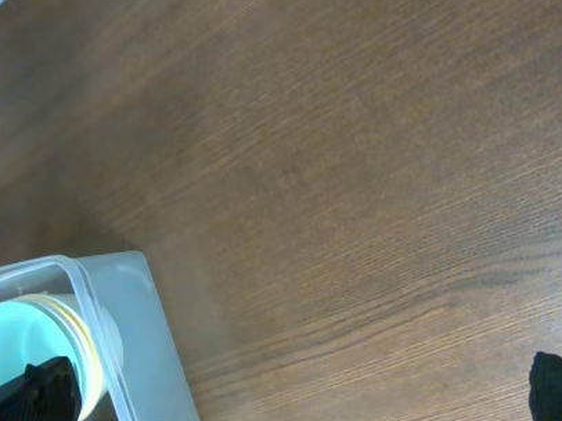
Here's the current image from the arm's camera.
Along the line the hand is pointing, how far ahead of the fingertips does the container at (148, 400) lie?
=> roughly 179 millimetres
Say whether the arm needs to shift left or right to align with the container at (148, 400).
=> left
